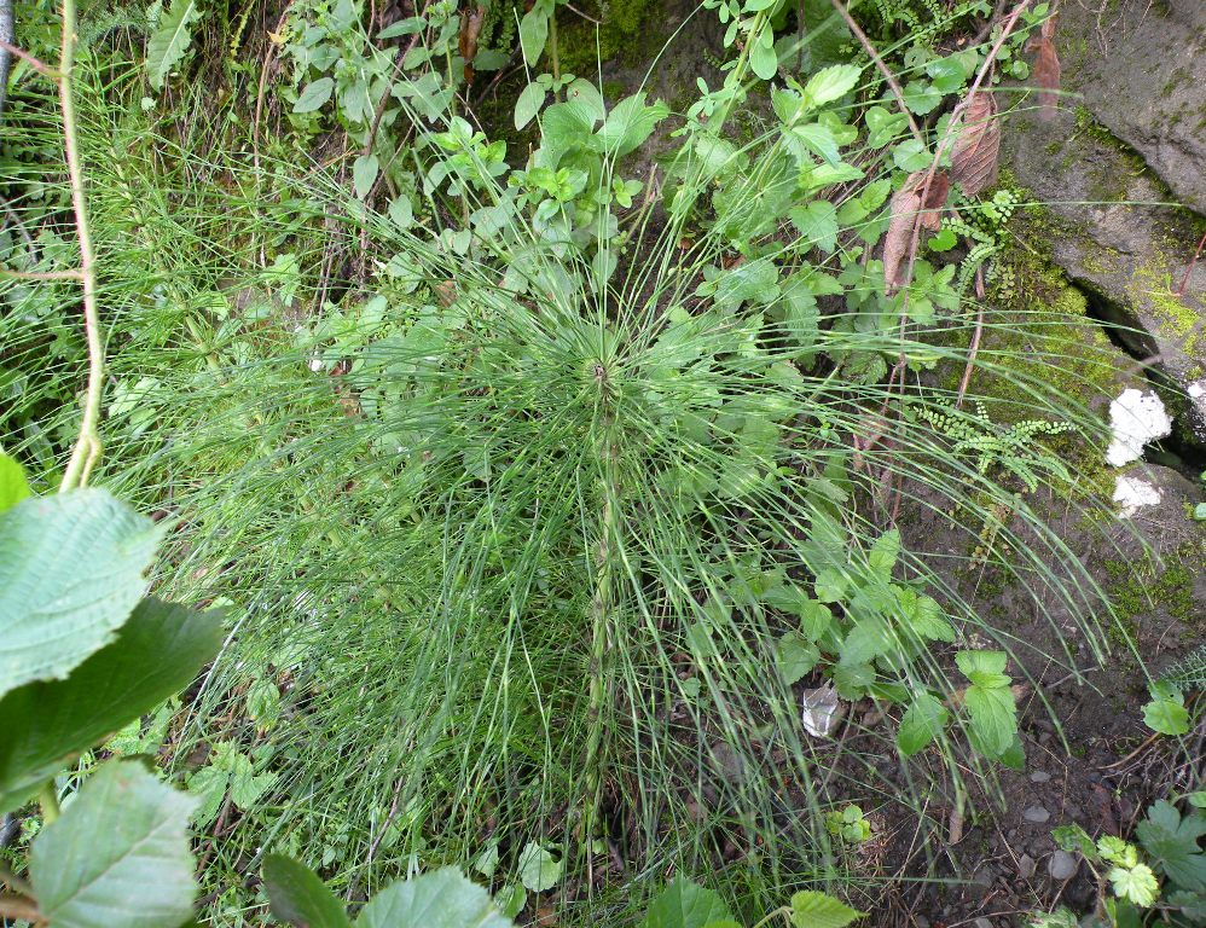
Planning a pinch grasp on the dry withered leaf at (x=910, y=218): how wide is it, in m? Just the number. Answer: 0.040
To pick up the broad green leaf at (x=991, y=719), how wide is it across, in m? Just the number. Answer: 0.031
Please estimate the real-world length of the broad green leaf at (x=991, y=719), taking its longest visible dimension. In m, please. Just the number. Answer: 0.046
